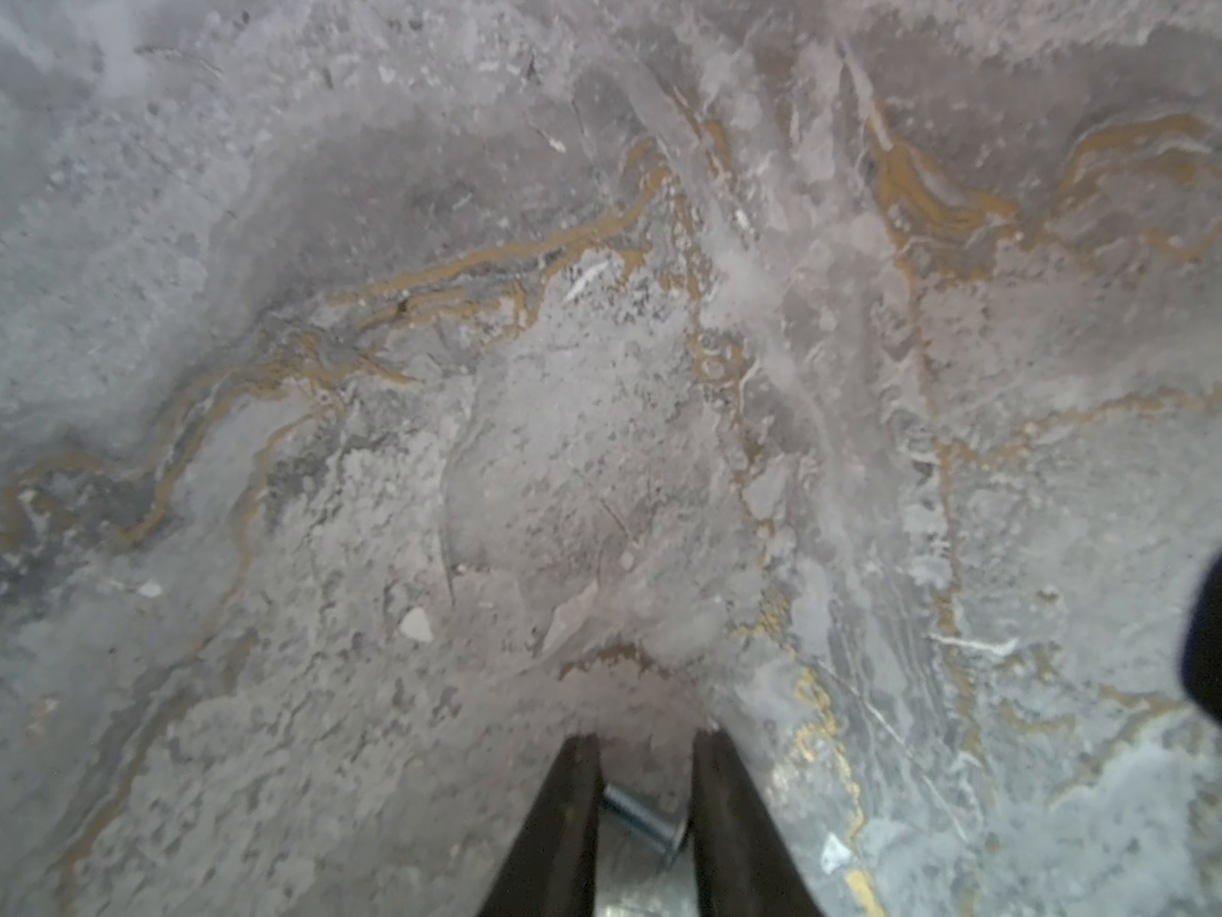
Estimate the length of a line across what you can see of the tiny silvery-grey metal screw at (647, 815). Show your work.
Physical size ≈ 1.6 cm
Opposite edges: (614, 784), (681, 846)
Size in the image = √((681 - 614)² + (846 - 784)²) = 91 px
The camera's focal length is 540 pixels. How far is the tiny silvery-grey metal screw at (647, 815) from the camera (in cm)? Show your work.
Distance from the camera = focal length × physical size / size in the image = 540 × 1.6 / 91 = 9.5 cm
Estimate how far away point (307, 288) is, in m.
0.092
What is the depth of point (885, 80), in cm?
10.0
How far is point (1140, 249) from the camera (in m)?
0.102
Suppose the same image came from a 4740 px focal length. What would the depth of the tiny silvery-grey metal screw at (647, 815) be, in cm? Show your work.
Distance from the camera = focal length × physical size / size in the image = 4740 × 1.6 / 91 = 83.3 cm
